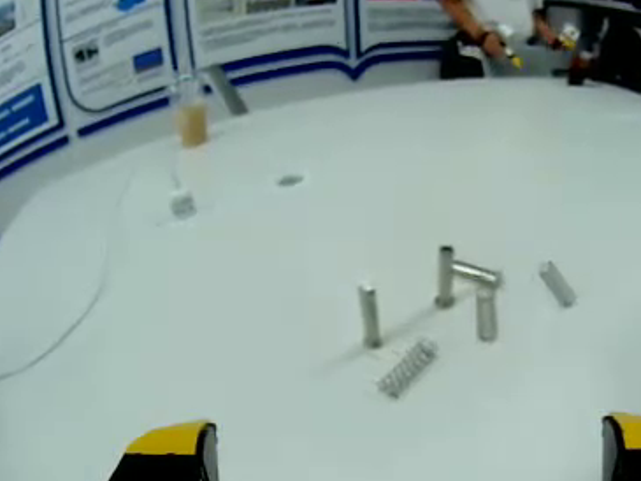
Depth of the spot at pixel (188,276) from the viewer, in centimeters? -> about 40.8 cm
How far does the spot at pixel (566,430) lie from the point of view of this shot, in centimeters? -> about 18.4 cm
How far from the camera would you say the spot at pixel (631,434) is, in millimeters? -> about 63 mm
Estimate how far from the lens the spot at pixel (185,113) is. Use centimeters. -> about 80.4 cm
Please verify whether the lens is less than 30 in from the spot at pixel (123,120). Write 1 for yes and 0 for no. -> 0
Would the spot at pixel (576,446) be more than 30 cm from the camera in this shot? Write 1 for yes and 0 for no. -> 0
